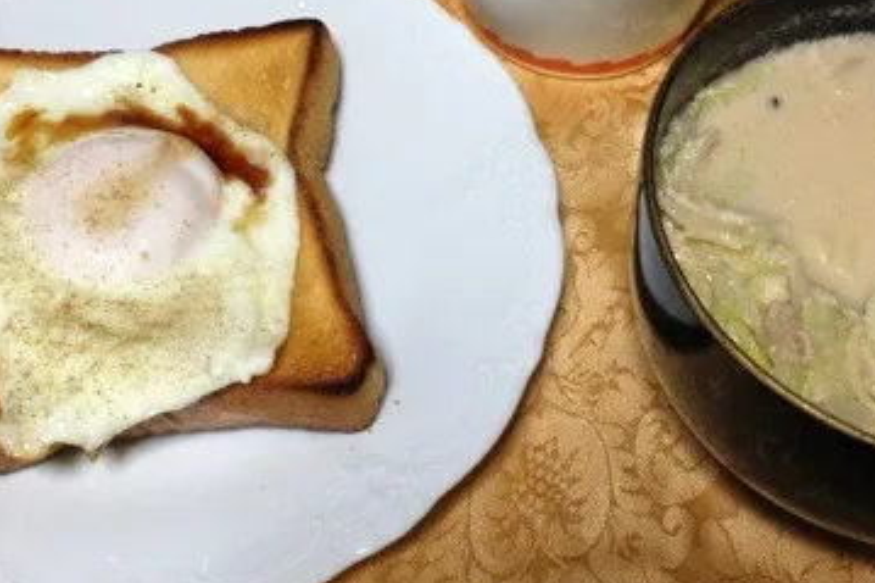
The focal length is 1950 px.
> Guess how far the fried egg at <96, 252> is from the lens. [cm]
about 51 cm
> Grasp planning: width of the egg yolk at <120, 206>? [cm]
about 5 cm
> What depth would a depth sensor at the camera report for the white ceramic plate at <171, 493>? [cm]
about 49 cm
